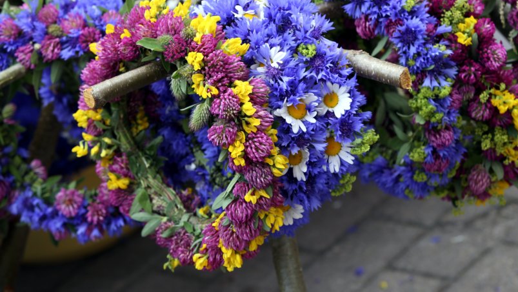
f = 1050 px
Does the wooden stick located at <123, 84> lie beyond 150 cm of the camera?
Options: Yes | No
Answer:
No
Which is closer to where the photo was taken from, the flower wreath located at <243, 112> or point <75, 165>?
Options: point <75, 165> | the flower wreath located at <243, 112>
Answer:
the flower wreath located at <243, 112>
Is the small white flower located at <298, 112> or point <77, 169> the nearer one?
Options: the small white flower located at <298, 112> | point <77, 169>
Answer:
the small white flower located at <298, 112>
